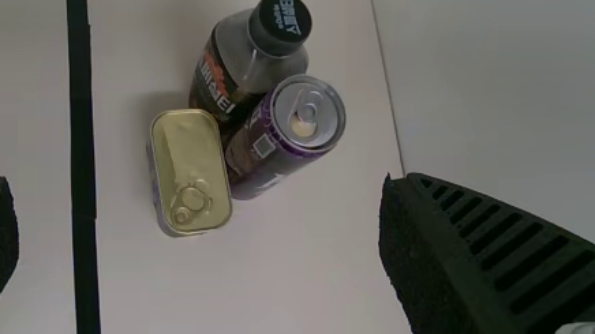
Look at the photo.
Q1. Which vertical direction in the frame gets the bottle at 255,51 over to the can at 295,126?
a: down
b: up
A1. a

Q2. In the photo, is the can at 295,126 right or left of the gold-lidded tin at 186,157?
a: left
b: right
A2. b

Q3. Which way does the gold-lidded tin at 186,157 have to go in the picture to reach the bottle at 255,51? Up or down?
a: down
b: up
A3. b

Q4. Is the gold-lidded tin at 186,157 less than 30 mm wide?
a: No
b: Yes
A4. a

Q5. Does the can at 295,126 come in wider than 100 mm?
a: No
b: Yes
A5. a

